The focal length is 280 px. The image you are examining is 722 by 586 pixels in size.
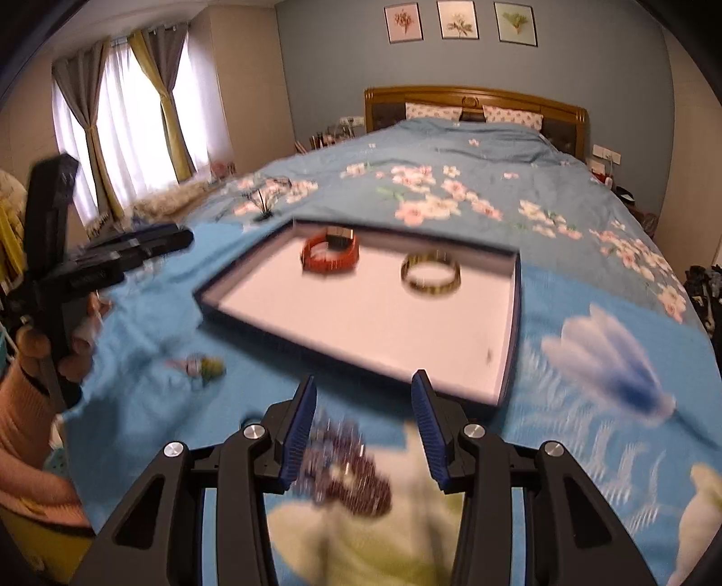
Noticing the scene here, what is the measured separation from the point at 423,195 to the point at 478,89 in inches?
69.58

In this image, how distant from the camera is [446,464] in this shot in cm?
6.8

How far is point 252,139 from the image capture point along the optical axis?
6.912ft

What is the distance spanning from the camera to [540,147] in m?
1.196

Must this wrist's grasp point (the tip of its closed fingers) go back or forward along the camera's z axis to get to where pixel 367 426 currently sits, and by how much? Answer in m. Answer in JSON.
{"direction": "forward", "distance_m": 0.041}

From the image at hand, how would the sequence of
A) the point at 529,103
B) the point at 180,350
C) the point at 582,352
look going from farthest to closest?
the point at 529,103
the point at 180,350
the point at 582,352

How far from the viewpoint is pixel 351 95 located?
195.1 cm

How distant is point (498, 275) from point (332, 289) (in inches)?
6.96

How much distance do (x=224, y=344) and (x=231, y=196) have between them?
92.0cm

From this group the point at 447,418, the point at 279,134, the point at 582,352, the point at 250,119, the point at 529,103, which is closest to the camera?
the point at 447,418

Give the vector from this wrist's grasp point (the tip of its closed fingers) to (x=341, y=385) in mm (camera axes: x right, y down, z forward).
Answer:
(-16, 16, 66)

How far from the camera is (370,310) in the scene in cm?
25.1

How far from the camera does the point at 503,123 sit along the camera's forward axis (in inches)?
53.13

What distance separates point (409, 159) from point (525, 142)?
1.060m

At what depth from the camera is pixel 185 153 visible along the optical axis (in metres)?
1.814

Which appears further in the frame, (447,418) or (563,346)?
(563,346)

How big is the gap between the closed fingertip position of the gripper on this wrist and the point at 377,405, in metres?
0.058

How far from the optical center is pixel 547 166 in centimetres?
102.5

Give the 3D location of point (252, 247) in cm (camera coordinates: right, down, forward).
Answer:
(-13.7, -8.0, 31.8)

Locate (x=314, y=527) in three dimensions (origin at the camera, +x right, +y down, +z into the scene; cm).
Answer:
(-2.7, 12.3, 12.2)

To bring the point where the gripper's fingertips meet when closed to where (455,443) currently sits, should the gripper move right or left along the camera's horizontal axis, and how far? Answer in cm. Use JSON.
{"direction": "right", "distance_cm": 2.7}

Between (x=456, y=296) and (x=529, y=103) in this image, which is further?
(x=529, y=103)

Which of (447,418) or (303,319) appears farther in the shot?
(303,319)

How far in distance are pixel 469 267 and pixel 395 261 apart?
0.083 metres

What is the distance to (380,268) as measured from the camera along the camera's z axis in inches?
11.76

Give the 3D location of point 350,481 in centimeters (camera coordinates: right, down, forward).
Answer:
(-0.7, 10.0, 14.3)

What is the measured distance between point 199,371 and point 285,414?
0.166 meters
